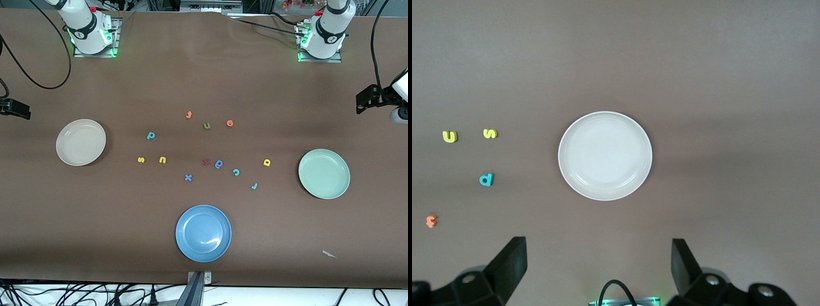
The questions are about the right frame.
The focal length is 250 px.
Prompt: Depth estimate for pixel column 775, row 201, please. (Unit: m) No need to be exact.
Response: 0.59 m

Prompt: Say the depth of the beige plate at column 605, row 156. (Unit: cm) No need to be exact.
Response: 54 cm

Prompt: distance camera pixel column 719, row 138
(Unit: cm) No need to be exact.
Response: 54 cm

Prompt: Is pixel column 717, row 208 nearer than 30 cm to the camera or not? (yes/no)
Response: no

